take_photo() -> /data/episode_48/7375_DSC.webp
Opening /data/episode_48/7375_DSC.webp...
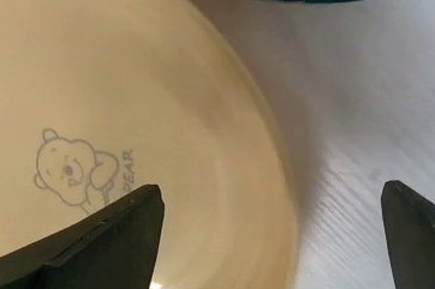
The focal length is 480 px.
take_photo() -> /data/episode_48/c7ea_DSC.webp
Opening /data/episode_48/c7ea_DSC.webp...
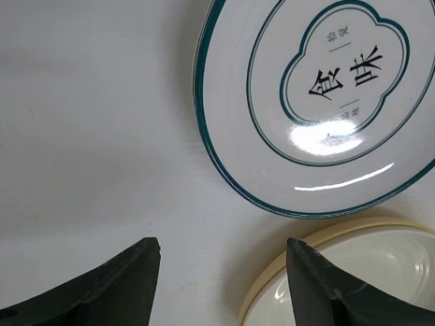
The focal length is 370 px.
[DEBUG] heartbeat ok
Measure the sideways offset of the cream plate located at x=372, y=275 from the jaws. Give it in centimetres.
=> 13.0 cm right
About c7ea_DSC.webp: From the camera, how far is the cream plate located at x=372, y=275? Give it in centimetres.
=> 32.7 cm
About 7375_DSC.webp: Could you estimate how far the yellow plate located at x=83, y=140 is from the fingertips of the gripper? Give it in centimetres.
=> 8.8 cm
